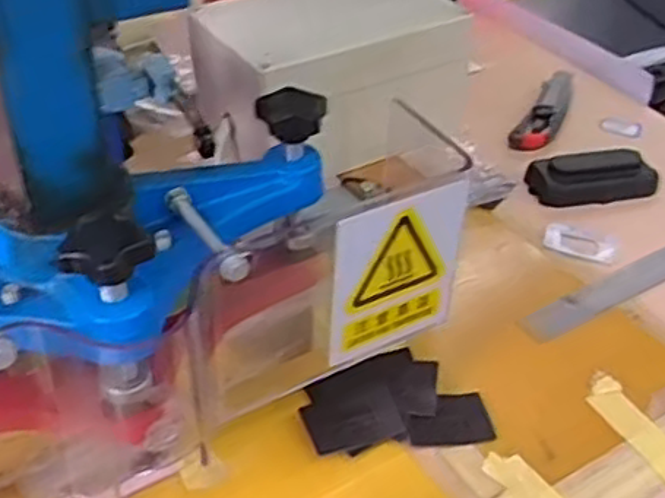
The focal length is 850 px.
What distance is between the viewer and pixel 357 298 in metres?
0.44

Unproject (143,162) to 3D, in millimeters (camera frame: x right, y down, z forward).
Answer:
(-162, -75, 738)

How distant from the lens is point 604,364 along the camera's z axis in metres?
0.57

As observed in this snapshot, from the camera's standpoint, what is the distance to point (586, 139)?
0.87 metres

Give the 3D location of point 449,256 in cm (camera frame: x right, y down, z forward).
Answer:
(6.4, 0.4, 46.2)

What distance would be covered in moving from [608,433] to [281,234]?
236 millimetres

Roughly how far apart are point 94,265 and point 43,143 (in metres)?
0.05

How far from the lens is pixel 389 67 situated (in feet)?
1.80

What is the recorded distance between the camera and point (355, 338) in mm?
458

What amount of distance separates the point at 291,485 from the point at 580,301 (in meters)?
0.27

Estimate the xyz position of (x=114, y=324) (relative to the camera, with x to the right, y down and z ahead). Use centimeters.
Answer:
(-9.0, 3.1, 35.5)

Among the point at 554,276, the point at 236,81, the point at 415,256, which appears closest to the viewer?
the point at 415,256

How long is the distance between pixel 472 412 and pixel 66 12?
330 mm

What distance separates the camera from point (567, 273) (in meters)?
0.63

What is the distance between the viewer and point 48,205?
0.35m

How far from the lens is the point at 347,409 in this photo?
49.4cm

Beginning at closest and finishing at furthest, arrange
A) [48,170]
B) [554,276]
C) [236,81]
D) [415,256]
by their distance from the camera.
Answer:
[48,170]
[415,256]
[236,81]
[554,276]

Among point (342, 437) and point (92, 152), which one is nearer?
point (92, 152)

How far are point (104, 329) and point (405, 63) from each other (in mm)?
290

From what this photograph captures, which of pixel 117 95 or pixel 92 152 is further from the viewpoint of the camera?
pixel 117 95

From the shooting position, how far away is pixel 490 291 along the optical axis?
617 mm

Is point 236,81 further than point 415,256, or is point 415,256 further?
point 236,81

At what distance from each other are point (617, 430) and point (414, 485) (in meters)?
0.14
